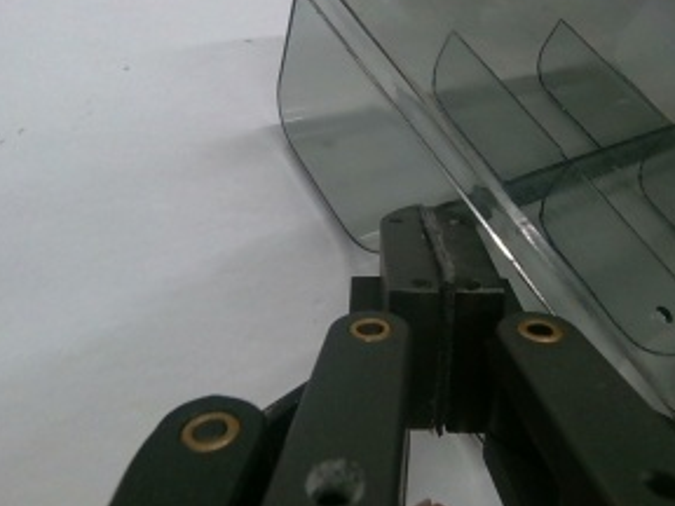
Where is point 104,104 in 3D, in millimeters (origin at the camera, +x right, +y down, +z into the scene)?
(-64, -41, 144)

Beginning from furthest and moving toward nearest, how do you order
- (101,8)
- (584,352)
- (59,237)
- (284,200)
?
(101,8)
(284,200)
(59,237)
(584,352)

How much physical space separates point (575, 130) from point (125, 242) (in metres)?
0.163

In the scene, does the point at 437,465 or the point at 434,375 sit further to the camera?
the point at 437,465

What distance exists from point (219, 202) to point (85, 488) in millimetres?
70

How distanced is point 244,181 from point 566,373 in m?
0.103

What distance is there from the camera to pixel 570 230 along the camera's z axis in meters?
0.160

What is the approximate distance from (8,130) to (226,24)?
7.9 cm

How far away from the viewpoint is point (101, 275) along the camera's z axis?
0.117 meters

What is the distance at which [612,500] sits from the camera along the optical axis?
0.043 m

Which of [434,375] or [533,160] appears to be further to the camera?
[533,160]

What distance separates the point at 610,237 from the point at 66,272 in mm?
158

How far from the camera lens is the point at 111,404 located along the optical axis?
4.06 inches

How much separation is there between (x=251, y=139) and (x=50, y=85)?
5.5 cm

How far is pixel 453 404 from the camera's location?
7.8 centimetres

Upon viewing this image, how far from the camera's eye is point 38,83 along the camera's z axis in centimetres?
14.2

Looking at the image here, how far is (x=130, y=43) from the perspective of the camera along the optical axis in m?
0.160

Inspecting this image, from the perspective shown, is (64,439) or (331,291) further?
(331,291)

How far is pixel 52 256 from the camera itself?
0.116 metres

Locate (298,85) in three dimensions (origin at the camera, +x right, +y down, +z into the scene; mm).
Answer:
(-10, -42, 129)

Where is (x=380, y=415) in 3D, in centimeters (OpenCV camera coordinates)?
(0.5, 1.7, 5.4)

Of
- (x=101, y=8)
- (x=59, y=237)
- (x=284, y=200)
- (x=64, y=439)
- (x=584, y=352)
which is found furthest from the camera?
(x=101, y=8)

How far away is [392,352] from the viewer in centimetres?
6.4
